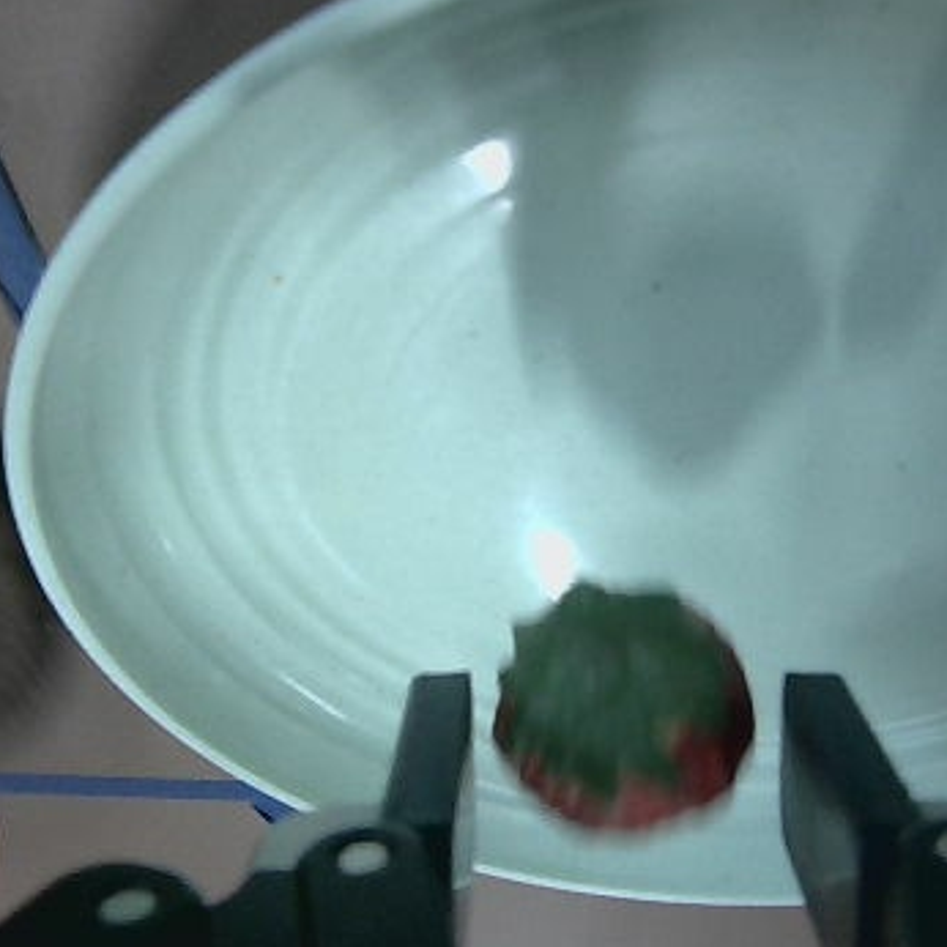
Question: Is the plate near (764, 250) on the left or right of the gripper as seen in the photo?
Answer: For the plate, it's right.

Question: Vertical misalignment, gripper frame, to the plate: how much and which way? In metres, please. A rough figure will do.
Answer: That's 0.06 m up, gripper frame.

